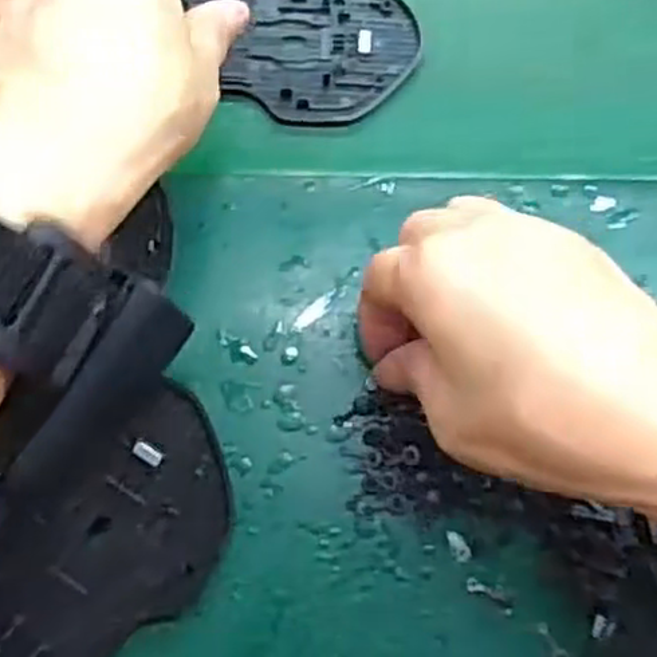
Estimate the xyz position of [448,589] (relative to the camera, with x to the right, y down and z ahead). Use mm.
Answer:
(38, 84, 326)

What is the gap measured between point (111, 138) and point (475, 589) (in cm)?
19.4

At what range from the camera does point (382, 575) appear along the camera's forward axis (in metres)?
0.326

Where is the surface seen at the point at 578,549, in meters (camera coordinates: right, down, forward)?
(0.081, 0.071, 0.328)

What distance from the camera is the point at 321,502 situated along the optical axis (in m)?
0.330

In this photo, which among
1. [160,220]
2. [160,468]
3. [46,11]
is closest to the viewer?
[46,11]

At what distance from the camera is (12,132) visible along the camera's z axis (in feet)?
0.757

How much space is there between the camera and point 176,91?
0.253m

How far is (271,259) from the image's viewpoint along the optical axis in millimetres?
349

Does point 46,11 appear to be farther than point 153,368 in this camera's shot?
No

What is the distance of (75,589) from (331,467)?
0.311ft

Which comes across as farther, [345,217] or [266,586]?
[345,217]

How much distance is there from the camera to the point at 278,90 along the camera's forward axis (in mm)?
370

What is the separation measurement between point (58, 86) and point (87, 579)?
0.165m

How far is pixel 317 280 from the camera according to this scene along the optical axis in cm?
34.8

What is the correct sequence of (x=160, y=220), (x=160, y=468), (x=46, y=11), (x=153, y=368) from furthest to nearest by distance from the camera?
(x=160, y=220) → (x=160, y=468) → (x=153, y=368) → (x=46, y=11)

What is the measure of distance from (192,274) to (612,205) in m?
0.163

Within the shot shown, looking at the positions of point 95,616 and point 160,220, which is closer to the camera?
point 95,616

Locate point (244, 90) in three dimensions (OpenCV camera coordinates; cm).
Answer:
(-3.5, -9.9, 36.9)

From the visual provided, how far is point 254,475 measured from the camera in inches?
13.04

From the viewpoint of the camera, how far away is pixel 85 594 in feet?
1.023

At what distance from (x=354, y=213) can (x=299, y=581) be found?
0.134m

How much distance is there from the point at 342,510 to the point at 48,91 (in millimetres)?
175
